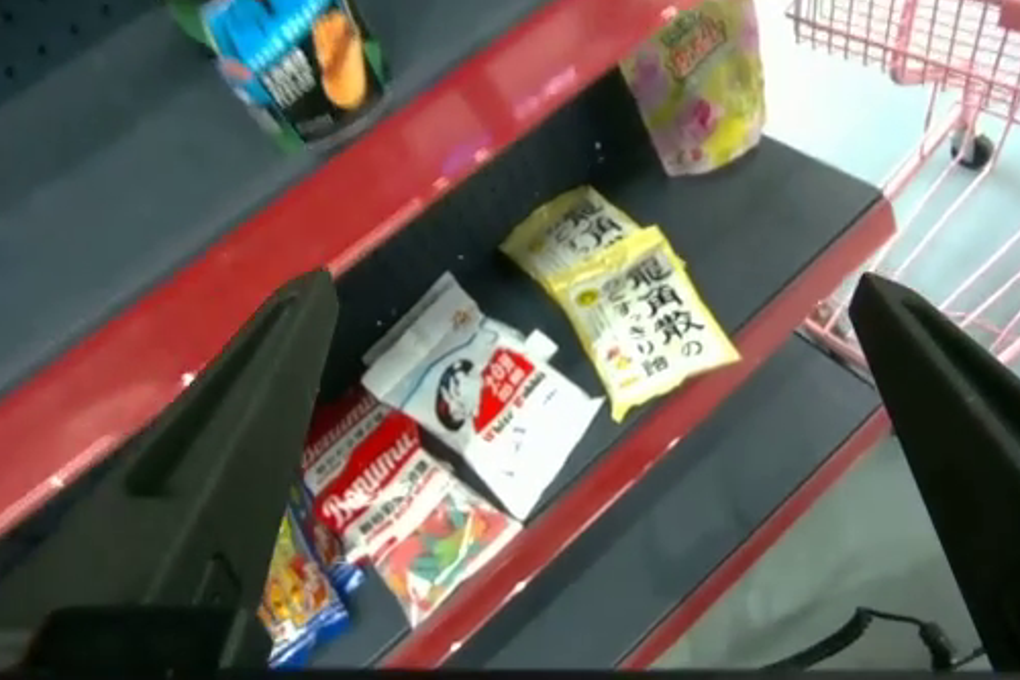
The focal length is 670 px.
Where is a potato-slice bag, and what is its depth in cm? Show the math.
Position in the image: (645, 325)
Opposite edges: (587, 346), (696, 291)
Size in pixels = √((696 - 587)² + (346 - 291)²) = 122 px
Actual size ≈ 12.5 cm
Distance = focal length × actual size / size in pixels = 670 × 12.5 / 122 = 68.6 cm
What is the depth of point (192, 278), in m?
0.285
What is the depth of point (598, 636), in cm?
93.1
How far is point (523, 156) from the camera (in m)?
0.771
